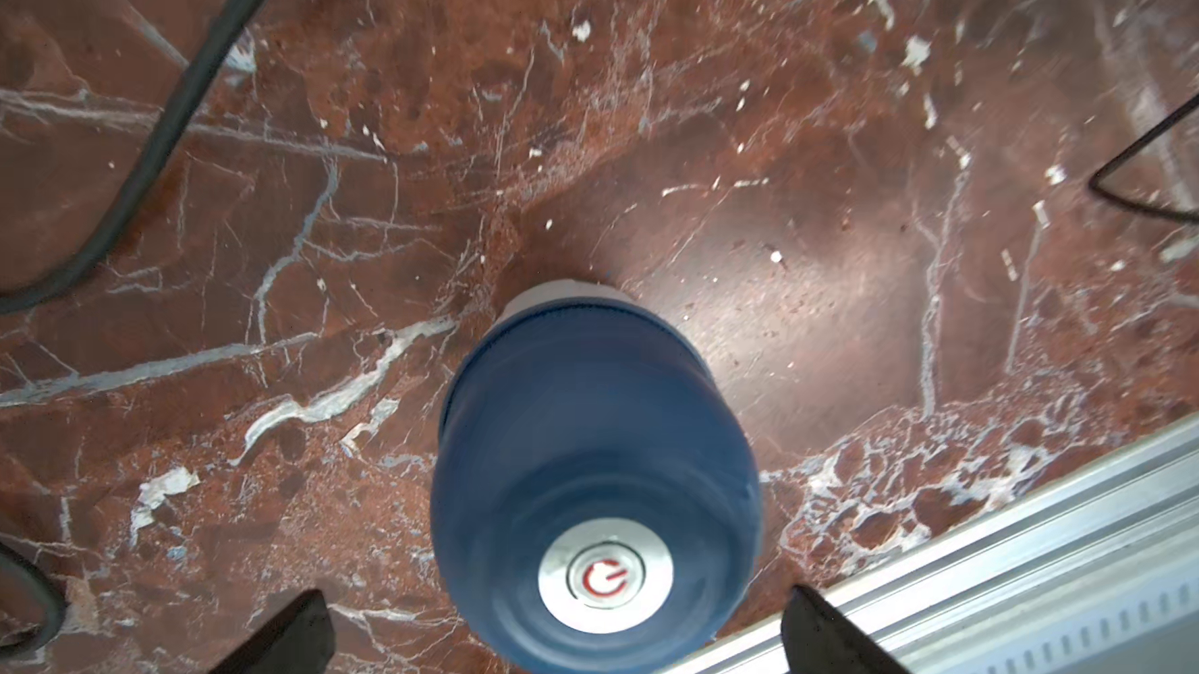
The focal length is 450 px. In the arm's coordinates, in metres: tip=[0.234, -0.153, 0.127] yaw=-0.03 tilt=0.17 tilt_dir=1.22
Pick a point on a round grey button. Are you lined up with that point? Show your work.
Round grey button: pixel (602, 577)
Spot straight below the gripper: (549, 595)
Error right in the image ≈ 0.011 m
Error up in the image ≈ 0.004 m
Image right, in the arm's axes = (cos(yaw), sin(yaw)) = (cos(-0.03), sin(-0.03)) = (1.000, -0.030)
Image up, in the arm's axes = (-sin(yaw), cos(yaw)) = (0.030, 1.000)
Move = error right · image right + error up · image up = 0.011 · (1.000, -0.030) + 0.004 · (0.030, 1.000) = (0.011, 0.004) m
Goal = tip + move = (0.234, -0.153) + (0.011, 0.004) = (0.245, -0.149) m
Distance to move = √(0.011² + 0.004²) = 0.012 m
Lined up (within 0.02 m)? 0.012 < 0.02, so yes
